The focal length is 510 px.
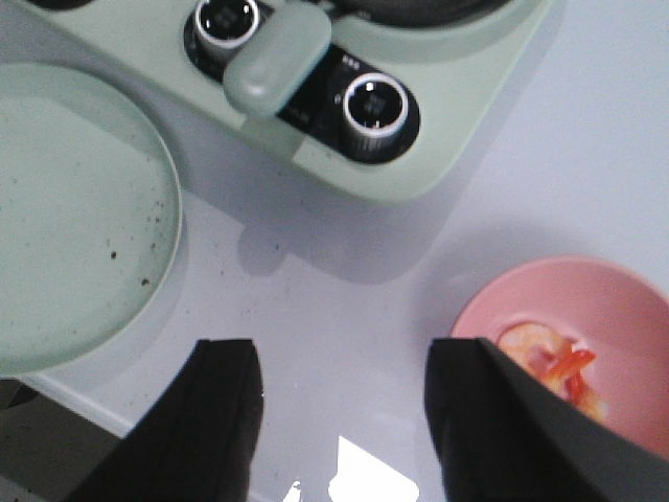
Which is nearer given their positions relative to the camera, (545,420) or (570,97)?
(545,420)

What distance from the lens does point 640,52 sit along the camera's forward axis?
0.341 meters

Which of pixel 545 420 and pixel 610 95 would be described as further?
pixel 610 95

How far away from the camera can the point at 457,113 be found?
27.1 cm

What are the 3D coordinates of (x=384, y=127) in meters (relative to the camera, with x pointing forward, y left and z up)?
(0.249, -0.022, 0.055)

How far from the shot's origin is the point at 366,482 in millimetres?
298

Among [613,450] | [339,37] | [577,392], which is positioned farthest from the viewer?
[577,392]

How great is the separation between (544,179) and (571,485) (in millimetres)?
288

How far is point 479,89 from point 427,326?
0.461 feet

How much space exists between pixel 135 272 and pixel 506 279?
8.28 inches

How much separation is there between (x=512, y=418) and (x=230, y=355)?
0.173 ft

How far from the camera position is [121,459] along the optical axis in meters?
0.074

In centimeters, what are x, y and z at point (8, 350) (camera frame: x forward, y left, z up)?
(29.4, 18.8, -6.3)

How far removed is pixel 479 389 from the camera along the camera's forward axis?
9.2 cm

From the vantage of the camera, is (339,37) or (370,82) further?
(339,37)

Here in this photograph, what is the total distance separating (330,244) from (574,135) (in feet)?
0.564

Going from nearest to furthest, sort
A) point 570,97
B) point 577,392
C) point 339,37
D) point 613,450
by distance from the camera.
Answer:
1. point 613,450
2. point 339,37
3. point 577,392
4. point 570,97

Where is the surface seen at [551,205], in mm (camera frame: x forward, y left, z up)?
(325, -134, 22)

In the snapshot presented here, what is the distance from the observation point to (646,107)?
336 millimetres

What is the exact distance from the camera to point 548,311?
299 millimetres

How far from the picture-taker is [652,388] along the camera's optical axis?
279 mm

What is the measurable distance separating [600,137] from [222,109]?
0.782 feet

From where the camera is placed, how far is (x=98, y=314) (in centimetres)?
30.0
